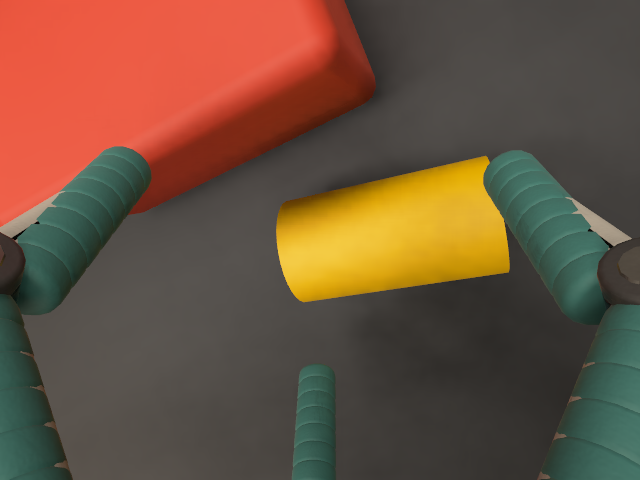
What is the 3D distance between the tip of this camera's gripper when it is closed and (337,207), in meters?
0.034

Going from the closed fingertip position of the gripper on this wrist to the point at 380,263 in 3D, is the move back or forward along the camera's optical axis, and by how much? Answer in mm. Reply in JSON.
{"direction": "forward", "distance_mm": 23}

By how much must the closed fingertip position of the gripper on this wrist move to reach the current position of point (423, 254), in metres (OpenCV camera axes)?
(0.037, 0.001, 0.018)

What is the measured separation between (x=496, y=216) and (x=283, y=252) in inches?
2.99

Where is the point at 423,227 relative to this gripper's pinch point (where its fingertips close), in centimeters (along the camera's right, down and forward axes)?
(3.6, -0.9, 1.5)

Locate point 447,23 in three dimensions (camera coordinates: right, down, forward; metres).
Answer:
(0.052, -0.088, 0.172)

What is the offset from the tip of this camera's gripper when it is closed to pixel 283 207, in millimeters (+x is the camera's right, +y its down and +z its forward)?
(-14, -17, 41)

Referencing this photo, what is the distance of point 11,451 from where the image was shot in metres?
0.053

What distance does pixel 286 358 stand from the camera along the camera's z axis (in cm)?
21.9

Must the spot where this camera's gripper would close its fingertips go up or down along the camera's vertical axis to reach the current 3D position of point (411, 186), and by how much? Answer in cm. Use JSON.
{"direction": "up", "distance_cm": 2.3}

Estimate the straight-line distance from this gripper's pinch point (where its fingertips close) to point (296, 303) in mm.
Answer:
87

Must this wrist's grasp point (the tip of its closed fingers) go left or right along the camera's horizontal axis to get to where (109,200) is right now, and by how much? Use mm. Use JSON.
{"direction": "left", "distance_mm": 45}

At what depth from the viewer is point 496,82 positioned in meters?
0.170

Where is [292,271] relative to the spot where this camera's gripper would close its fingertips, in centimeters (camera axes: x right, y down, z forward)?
(-0.9, 0.8, 3.2)

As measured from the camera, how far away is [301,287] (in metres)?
0.165

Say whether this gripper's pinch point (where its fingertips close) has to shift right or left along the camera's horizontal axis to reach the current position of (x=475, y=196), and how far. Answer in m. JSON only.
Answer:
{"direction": "right", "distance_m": 0.053}

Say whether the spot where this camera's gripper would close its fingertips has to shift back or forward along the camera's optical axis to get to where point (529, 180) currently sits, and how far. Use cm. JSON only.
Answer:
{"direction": "back", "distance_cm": 3.6}

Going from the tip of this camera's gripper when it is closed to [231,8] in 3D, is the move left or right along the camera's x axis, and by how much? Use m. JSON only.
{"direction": "left", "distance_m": 0.023}

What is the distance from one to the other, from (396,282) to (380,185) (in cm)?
3.7

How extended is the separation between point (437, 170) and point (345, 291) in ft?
0.187
